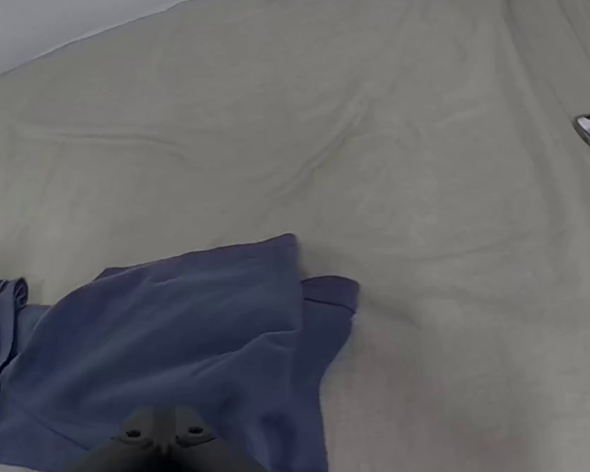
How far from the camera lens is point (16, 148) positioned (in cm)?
50.7

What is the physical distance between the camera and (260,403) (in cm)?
19.5

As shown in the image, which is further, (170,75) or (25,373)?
(170,75)

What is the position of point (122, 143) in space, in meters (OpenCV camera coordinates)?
(-0.203, -0.115, 0.445)

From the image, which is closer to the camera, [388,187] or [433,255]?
[433,255]

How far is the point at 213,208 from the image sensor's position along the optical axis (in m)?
0.345

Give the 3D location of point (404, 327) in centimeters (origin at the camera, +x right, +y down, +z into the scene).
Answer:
(7.1, 5.6, 25.1)

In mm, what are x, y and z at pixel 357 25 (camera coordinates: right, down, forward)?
(112, -312, 562)

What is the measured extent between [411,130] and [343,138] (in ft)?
0.217

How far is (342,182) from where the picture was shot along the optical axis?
0.345 metres

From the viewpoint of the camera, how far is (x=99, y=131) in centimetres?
47.8

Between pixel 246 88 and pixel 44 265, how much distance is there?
12.64 inches

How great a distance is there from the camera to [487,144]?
349 mm

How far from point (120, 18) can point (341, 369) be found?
1240 mm

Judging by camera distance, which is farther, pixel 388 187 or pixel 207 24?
pixel 207 24

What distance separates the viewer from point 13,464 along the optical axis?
20.0 cm

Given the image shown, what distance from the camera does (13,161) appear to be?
1.579 feet

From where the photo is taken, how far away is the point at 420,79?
0.432 m

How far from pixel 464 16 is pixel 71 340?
2.086ft

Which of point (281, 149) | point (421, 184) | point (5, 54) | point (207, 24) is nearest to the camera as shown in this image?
point (421, 184)

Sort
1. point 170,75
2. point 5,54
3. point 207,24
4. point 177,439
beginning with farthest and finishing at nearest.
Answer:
1. point 5,54
2. point 207,24
3. point 170,75
4. point 177,439

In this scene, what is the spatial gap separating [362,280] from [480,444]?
5.17 inches

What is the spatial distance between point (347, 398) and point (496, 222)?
174 millimetres
